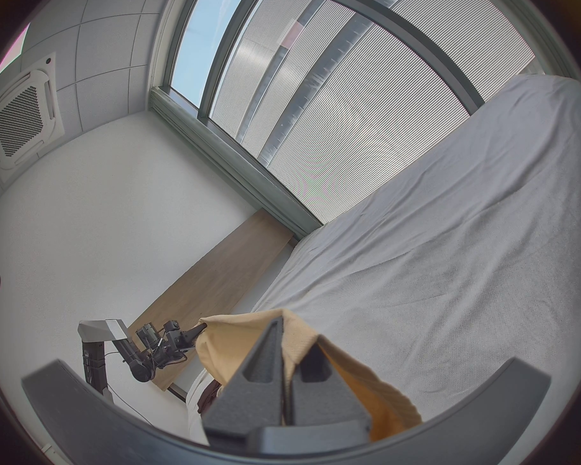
Roughly how far is the surface at (178, 349) from the surface at (380, 155) in the actual scene? Roughly is fine. Use a full sentence.
The surface at (380, 155) lies at a distance from the surface at (178, 349) of about 1296 millimeters.
In this picture, how far from the camera is the surface at (217, 153)? Roughly is fine. Use a full sentence.
The surface at (217, 153) appears at a camera distance of 1302 millimeters.
I need to know which is nearer the camera, the surface at (380, 155) or the surface at (141, 158). Use a full sentence.
From the camera's viewpoint, the closer of the surface at (380, 155) and the surface at (141, 158) is the surface at (380, 155).
Seen from the camera, which is farther off, the surface at (401, 114) or the surface at (196, 148)? Use a full sentence.
From the camera's viewpoint, the farther of the surface at (401, 114) and the surface at (196, 148) is the surface at (196, 148).
Which object lies further away from the lens, the surface at (178, 349) or the surface at (263, 132)? Use a full sentence.
For the surface at (178, 349) versus the surface at (263, 132), the deeper object is the surface at (263, 132).
